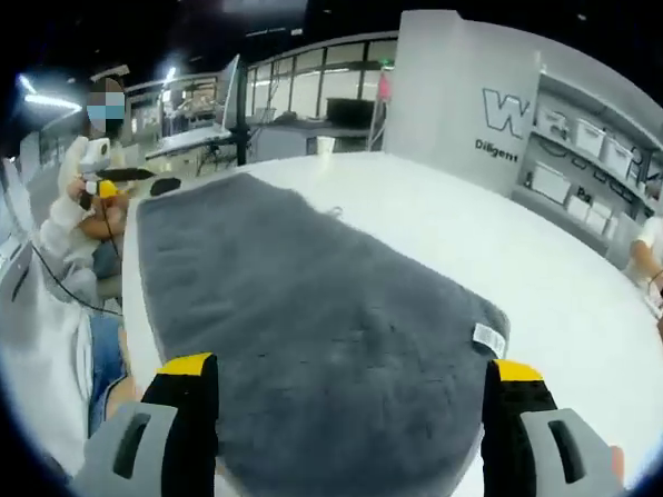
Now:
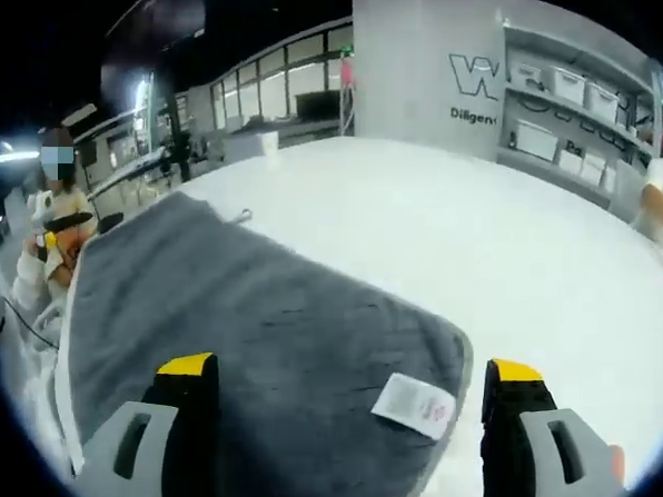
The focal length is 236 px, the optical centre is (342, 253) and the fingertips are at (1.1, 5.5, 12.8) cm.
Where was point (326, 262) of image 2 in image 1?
[414, 258]
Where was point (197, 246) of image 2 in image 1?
[299, 229]
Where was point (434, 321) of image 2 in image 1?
[490, 304]
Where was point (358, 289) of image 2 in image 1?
[441, 278]
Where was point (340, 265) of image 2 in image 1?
[422, 260]
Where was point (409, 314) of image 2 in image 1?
[476, 297]
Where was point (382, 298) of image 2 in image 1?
[457, 286]
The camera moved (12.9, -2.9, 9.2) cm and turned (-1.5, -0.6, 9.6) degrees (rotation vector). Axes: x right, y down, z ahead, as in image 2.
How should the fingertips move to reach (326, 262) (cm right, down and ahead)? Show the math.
Same point in image 1: (414, 258)
Lens distortion: small
Without the rotation = (414, 258) rotated by (1.5, 0.6, -9.6) degrees = (416, 240)
Shift in x = 416 - 326 = 90 px
Pixels from centre = 416 - 342 = 74 px
Depth = (focal length * move right - pixels from centre * move ahead) / shift = (236 * 12.9 - 74 * 9.2) / 90 = (3044.4 - 680.8) / 90 = 2363.6 / 90 = 26.3 cm
Right of the camera = (x - centre x) * depth / focal length = (326 - 342) * 26.3 / 236 = -1.8 cm
Down from the camera = (y - centre y) * depth / focal length = (262 - 253) * 26.3 / 236 = 1.0 cm
From the fingertips = (right, down, depth) - fingertips = (-1.8, 1.0, 26.3) - (1.1, 5.5, 12.8) = (-2.9, -4.5, 13.5) cm
Would the fingertips close on that exact spot? no
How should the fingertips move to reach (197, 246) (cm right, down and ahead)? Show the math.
Same point in image 1: (299, 229)
Lens distortion: too large to triangulate
Estimated depth ~ 27.6 cm
Right of the camera ~ -19.6 cm
Down from the camera ~ -1.0 cm
From the fingertips = (right, down, depth) - fingertips = (-19.6, -1.0, 27.6) - (1.1, 5.5, 12.8) = (-20.7, -6.5, 14.8) cm
Would the fingertips close on that exact spot? no
